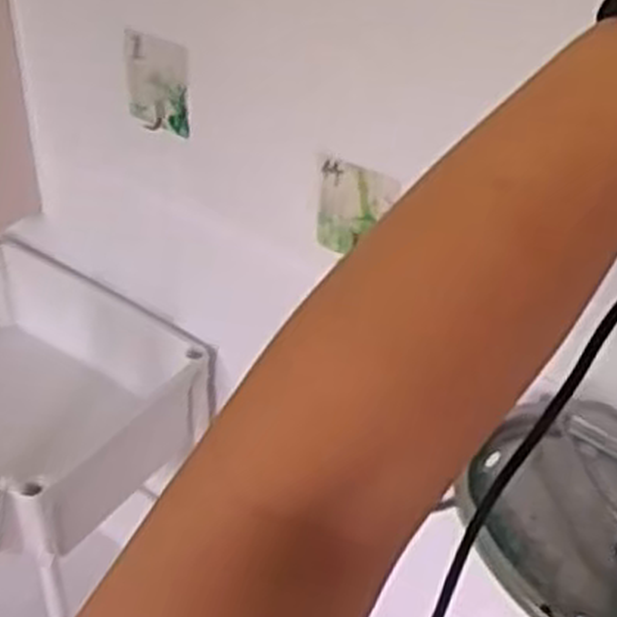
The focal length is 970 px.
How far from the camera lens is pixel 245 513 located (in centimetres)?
29.0

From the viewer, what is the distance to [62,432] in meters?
1.02

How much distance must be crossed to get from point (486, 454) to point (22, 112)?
57.7cm

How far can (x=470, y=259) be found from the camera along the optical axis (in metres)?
0.29

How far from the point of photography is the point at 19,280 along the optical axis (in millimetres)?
1093

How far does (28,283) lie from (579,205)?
894 mm

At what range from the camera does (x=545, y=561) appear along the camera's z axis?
2.104 feet

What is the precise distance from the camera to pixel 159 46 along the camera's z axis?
0.80 metres

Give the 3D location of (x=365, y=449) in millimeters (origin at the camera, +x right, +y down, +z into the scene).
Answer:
(16, 40, 296)

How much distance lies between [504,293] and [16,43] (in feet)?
2.46

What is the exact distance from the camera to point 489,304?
297mm

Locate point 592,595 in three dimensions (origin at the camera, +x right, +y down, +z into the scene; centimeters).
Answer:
(16.9, 16.6, 62.3)

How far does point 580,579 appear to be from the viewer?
24.79 inches

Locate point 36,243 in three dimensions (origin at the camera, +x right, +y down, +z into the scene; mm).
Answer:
(-298, -73, 1053)

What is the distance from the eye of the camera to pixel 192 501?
11.76 inches
